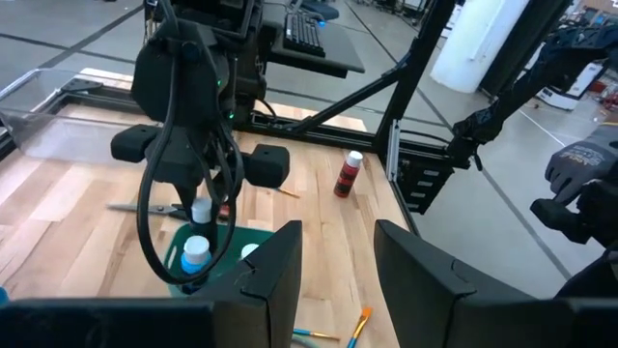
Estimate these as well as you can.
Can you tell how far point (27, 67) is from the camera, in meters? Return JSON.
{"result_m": 2.333}
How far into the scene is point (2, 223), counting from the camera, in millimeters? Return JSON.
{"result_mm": 425}
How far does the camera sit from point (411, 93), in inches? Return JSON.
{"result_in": 28.6}
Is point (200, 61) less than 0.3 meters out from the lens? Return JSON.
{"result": true}
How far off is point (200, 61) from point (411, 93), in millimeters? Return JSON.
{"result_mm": 600}
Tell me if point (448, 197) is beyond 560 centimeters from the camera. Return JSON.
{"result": false}
